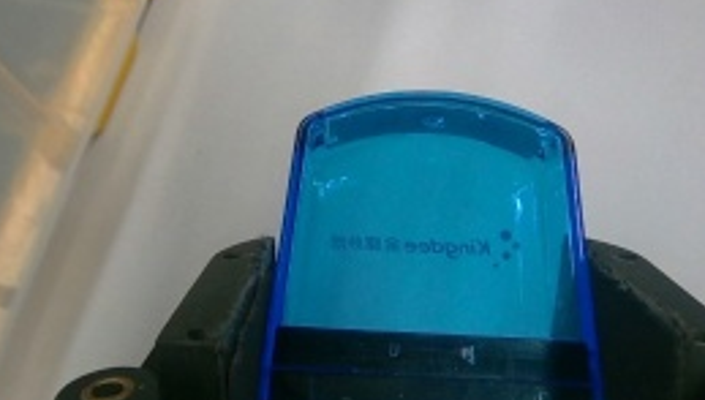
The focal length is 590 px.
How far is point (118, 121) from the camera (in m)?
0.294

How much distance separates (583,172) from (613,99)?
0.043 m

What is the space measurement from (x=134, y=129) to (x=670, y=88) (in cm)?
25.8

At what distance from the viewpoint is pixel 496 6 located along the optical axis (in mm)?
308

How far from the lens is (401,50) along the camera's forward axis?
0.989 ft

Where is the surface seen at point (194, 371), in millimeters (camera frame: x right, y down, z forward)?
(-18, 20, 67)

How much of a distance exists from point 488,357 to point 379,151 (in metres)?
0.035

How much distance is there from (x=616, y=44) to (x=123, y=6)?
0.787ft

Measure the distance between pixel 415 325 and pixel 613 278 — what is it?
29 millimetres

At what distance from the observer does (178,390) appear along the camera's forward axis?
2.68 inches

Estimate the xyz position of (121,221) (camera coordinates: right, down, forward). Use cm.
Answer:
(-10.5, 1.0, 27.2)

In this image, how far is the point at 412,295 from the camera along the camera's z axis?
0.275 feet

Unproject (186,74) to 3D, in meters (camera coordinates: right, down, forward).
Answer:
(-0.083, -0.062, 0.303)

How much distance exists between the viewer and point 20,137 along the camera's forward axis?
251 millimetres

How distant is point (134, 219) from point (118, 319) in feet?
0.153

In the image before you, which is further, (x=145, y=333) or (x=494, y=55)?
(x=494, y=55)

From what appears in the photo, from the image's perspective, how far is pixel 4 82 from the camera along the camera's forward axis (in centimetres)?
24.0

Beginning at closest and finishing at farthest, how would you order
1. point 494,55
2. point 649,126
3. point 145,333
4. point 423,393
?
point 423,393, point 145,333, point 649,126, point 494,55

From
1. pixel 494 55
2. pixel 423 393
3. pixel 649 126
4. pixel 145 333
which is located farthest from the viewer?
pixel 494 55

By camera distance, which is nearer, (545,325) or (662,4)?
(545,325)

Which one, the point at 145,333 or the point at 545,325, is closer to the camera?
the point at 545,325

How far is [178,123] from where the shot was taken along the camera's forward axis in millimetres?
292

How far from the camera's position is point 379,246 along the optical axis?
0.087 meters
